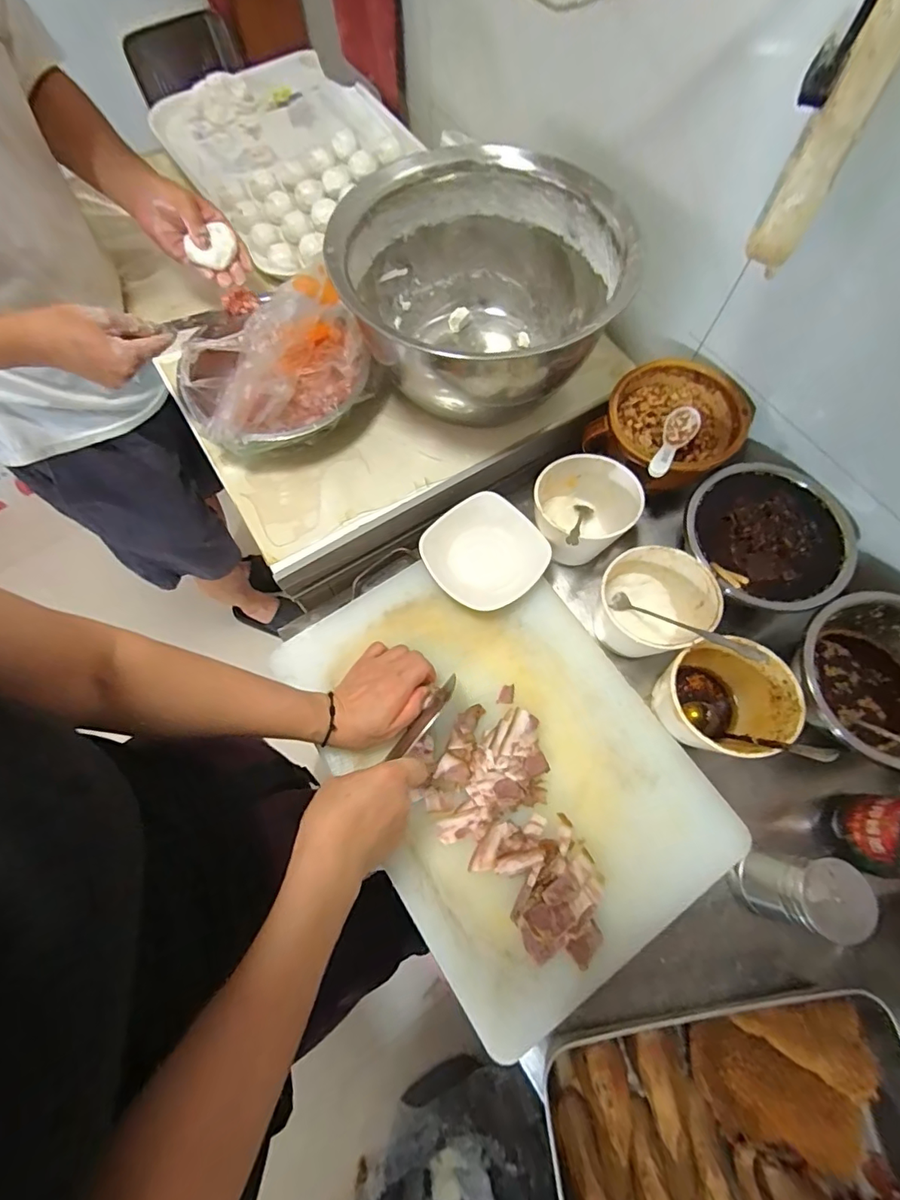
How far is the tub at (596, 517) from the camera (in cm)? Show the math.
Edges: (583, 454), (583, 565)
Physical span ≈ 13.2 cm
Apparent span = 565 - 454 = 111 px
Focal length ≈ 500 px
Depth = focal length · physical span / apparent span = 500 · 13.2 / 111 = 59.5 cm
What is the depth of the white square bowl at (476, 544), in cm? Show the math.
Edges: (449, 511), (522, 597)
Physical span ≈ 13.0 cm
Apparent span = √((522 - 449)² + (597 - 511)²) = 113 px
Depth = focal length · physical span / apparent span = 500 · 13.0 / 113 = 57.5 cm
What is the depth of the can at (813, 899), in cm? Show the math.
Edges: (738, 865), (878, 922)
Physical span ≈ 13.6 cm
Apparent span = √((878 - 738)² + (922 - 865)²) = 151 px
Depth = focal length · physical span / apparent span = 500 · 13.6 / 151 = 45.0 cm
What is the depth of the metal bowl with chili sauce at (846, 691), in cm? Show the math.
Edges: (874, 591), (874, 763)
Physical span ≈ 17.5 cm
Apparent span = 763 - 591 = 172 px
Depth = focal length · physical span / apparent span = 500 · 17.5 / 172 = 50.9 cm
